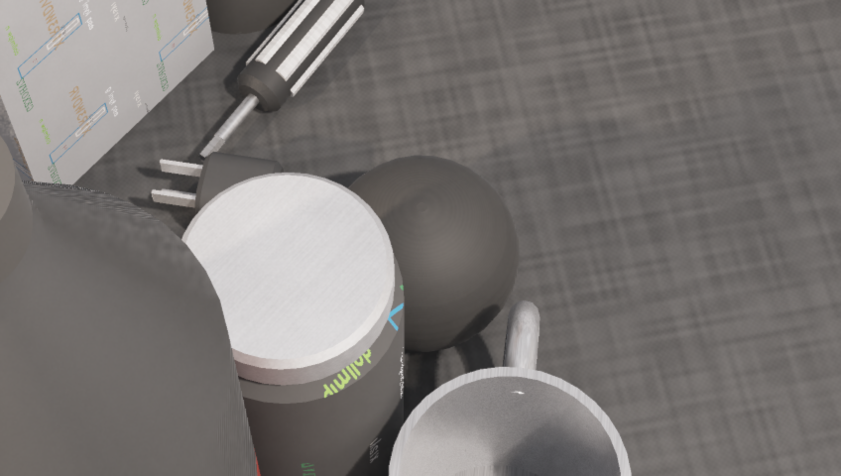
- How much further from the camera does the ball at (x=443, y=246) appear to be than the jar at (x=308, y=321)? Tell me briefly.
- Around 0.099 m deeper.
- Okay, the screwdriver at (x=288, y=59) versus the mug at (x=510, y=420): which one's closer to the camera? Answer in a sentence.
- That would be the mug.
- Which is nearer to the camera, would you say: point (x=102, y=336) or point (x=361, y=239)? Tell me briefly.
- Point (x=102, y=336), it seems.
- Of point (x=202, y=467) and point (x=334, y=292), which sits deeper in the scene? Tell me briefly.
- Farther: point (x=334, y=292)
- Of point (x=605, y=469) and point (x=140, y=395), which lies nearer to the camera? Tell me briefly.
- Should be point (x=140, y=395).
- please estimate depth for point (x=464, y=430)
Tell me briefly.
- Maybe 0.555 m.
- Distance from the jar at (x=308, y=321) to the screwdriver at (x=288, y=59)? Tell me briefly.
- Estimated: 0.205 m.
